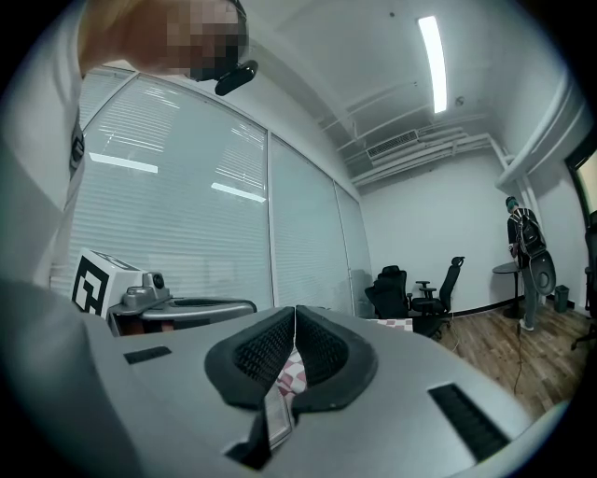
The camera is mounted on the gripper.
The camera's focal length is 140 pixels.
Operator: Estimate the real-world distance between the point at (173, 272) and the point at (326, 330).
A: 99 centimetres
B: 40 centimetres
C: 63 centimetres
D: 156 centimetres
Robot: C
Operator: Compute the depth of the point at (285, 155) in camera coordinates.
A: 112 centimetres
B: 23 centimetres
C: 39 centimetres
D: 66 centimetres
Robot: A
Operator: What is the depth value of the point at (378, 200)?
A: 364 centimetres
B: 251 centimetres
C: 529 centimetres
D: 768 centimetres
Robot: B
